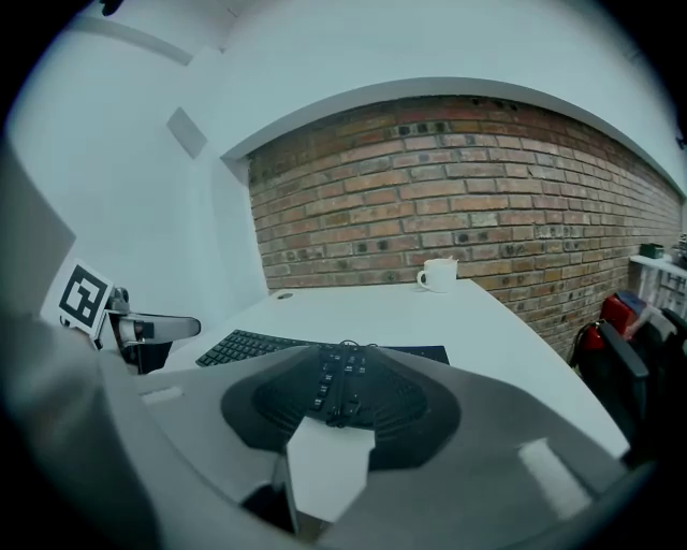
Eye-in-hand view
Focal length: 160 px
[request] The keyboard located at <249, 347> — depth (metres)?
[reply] 0.280 metres, roughly.
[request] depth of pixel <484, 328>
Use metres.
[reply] Depth: 0.245 metres.
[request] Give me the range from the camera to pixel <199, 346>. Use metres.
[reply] Pixel <199, 346> sits about 0.324 metres away.
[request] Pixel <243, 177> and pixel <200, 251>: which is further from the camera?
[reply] It would be pixel <243, 177>.
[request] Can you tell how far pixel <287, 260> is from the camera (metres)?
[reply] Roughly 0.708 metres from the viewpoint.
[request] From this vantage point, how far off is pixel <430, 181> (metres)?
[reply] 0.471 metres.
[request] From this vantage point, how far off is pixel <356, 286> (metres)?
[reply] Pixel <356, 286> sits about 0.628 metres away.
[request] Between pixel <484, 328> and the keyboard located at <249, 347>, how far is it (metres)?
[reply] Estimated: 0.461 metres.
